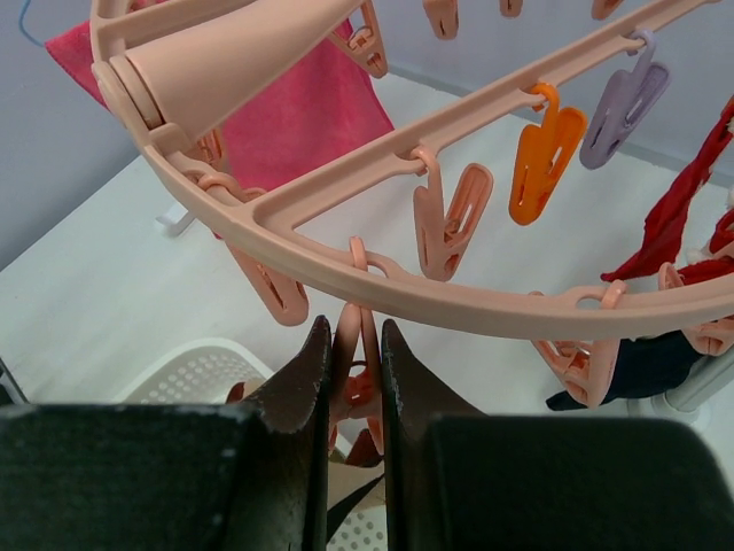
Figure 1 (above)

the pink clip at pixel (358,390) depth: 13 centimetres
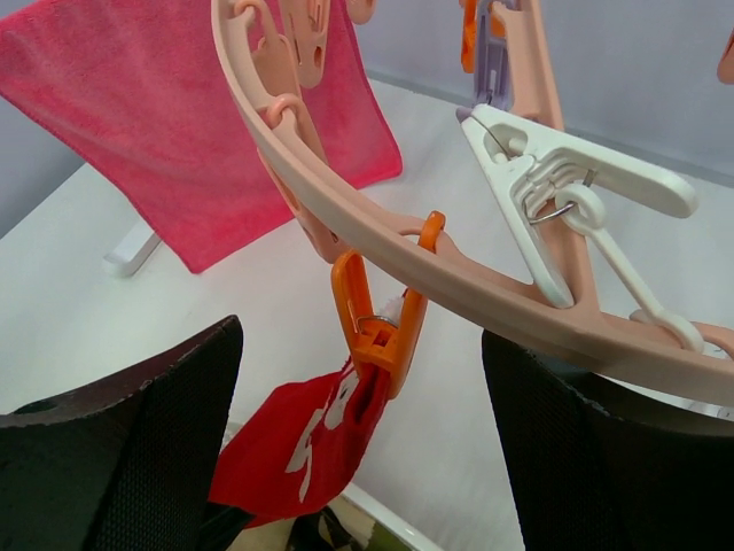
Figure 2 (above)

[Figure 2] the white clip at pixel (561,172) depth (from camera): 10 centimetres
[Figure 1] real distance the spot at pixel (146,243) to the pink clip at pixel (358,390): 62 centimetres
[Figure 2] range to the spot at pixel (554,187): 10 centimetres
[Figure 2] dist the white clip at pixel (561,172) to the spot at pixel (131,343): 50 centimetres
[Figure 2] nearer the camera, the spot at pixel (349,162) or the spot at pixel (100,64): the spot at pixel (100,64)
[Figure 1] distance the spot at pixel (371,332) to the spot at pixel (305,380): 4 centimetres
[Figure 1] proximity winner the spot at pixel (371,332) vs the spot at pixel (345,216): the spot at pixel (371,332)
